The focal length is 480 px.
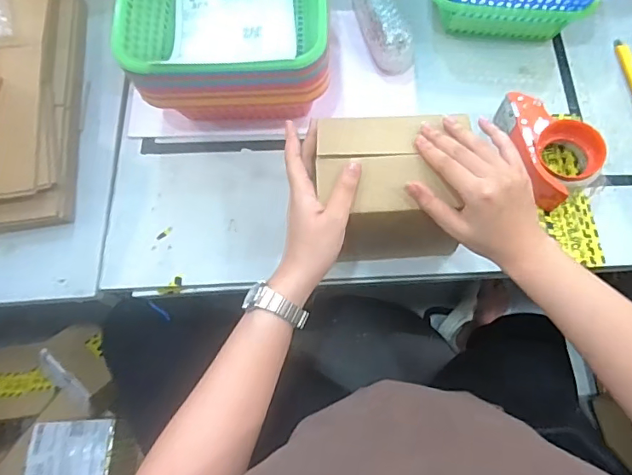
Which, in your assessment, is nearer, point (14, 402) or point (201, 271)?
point (201, 271)

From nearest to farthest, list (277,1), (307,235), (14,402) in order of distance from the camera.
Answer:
(307,235) → (277,1) → (14,402)

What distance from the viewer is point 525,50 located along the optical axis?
0.653m

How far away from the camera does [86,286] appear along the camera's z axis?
1.925 feet

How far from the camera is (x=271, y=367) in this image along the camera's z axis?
0.408m

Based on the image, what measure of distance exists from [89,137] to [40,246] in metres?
0.148

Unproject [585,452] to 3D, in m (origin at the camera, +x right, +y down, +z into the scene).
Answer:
(0.227, 0.180, 0.391)

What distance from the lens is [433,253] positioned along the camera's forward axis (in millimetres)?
559

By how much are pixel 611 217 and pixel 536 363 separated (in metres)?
0.206

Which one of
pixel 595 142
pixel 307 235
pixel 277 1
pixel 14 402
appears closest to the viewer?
pixel 307 235

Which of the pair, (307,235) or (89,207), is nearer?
(307,235)

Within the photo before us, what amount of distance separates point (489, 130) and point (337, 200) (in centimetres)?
15.5

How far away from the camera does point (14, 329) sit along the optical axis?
119.2cm

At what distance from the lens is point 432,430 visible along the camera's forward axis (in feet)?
0.967

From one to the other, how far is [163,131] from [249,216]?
0.168 m

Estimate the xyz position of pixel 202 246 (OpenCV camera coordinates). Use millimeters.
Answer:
(-133, 10, 594)

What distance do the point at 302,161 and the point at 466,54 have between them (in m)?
0.360

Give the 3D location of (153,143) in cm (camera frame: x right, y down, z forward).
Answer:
(-20.7, -12.3, 64.3)

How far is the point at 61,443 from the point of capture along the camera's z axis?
912mm

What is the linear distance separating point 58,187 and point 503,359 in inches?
21.96

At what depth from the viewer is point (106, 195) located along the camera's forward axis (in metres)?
0.620

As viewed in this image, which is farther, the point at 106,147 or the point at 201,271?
the point at 106,147

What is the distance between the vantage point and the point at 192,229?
1.969 ft
